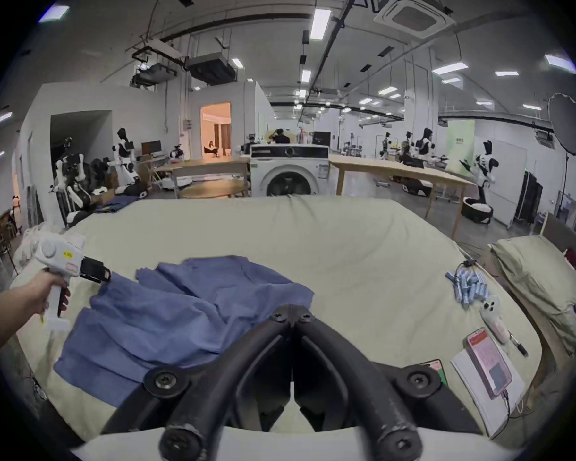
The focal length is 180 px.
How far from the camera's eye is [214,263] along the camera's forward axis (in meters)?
0.417

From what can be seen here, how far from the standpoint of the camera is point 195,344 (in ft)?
0.778

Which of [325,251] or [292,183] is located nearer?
[325,251]

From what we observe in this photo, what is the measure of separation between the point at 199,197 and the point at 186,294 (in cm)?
135.3

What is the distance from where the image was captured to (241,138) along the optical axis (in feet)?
18.034

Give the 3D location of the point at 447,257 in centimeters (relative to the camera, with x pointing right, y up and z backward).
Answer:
(52.9, -9.4, -45.0)

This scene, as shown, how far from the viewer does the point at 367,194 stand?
3390mm

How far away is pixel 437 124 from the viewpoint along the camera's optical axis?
4.100 m

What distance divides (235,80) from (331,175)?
608.1 centimetres

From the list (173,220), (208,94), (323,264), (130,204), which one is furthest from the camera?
(208,94)

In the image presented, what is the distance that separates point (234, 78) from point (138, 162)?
13.295 feet

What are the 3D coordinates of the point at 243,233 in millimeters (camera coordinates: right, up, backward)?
(-147, -9, -592)

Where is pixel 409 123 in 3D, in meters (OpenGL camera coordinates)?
(4.109, 3.610, -4.585)

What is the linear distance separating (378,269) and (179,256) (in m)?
0.542

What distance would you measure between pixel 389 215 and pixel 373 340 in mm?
650

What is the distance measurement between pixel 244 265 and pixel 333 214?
47.3cm

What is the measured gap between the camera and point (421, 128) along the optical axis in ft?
14.191

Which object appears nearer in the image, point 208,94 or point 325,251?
point 325,251

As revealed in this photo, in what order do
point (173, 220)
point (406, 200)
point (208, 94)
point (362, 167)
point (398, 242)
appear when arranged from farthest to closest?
1. point (208, 94)
2. point (406, 200)
3. point (362, 167)
4. point (173, 220)
5. point (398, 242)

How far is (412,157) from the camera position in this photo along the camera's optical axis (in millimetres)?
1672

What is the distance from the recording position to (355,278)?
1.299ft

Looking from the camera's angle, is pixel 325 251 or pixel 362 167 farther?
pixel 362 167

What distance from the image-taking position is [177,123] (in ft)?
14.642
